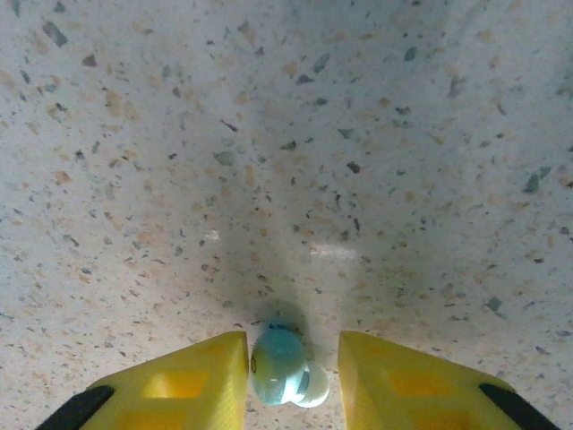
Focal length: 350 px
Operator: From the camera, how far is the point at 336,313?
(A) 9.3 cm
(B) 16.2 cm
Robot: A
Operator: Tell me the distance from the viewpoint to the point at 291,263.
(A) 8.7 cm
(B) 18.4 cm
(C) 4.1 cm
Robot: A
Operator: Of the point at 31,199 and the point at 228,55, which one is farther from the camera?
(A) the point at 31,199
(B) the point at 228,55
Robot: A
Operator: how far the point at 31,199 from the point at 228,55
(A) 6.6 cm
(B) 4.6 cm
Robot: A
Operator: Q: distance between the point at 336,313 and the point at 304,299?
Robot: 0.9 cm
Operator: Distance of the point at 11,163 relative to the point at 379,297?
(A) 4.7 cm
(B) 9.7 cm
Robot: B
Operator: Depth of the point at 379,297 from the viewer?
(A) 4.9 cm
(B) 2.7 cm
(C) 8.8 cm
(D) 15.7 cm
Robot: C
Operator: In this picture, how far from the camera is the point at 11,163?
(A) 8.5 cm
(B) 4.4 cm
Robot: A
